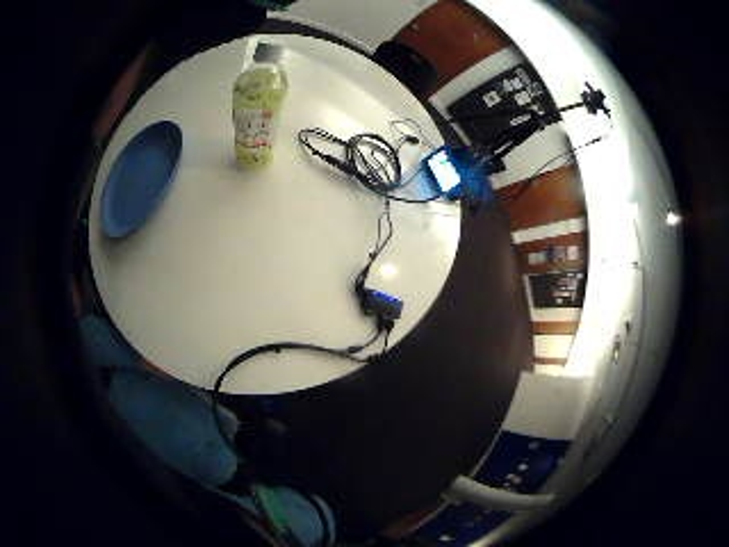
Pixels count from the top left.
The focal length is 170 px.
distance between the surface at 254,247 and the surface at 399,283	27.1 cm.
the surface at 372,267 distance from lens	32.0 cm.
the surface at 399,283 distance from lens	34.7 cm.
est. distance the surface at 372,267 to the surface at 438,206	30.0 cm.
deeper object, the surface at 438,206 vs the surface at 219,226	The surface at 438,206.
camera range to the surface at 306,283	25.5 cm.
